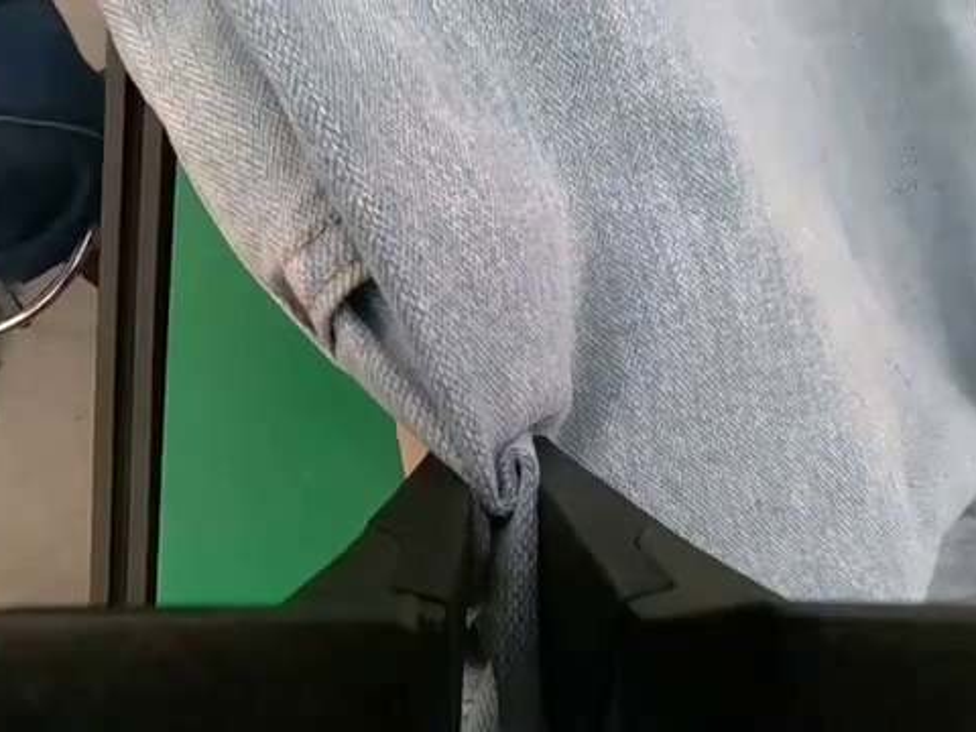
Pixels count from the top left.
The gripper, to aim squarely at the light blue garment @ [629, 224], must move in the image up.
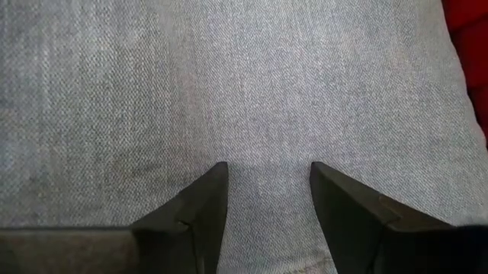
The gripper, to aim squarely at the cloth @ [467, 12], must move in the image up.
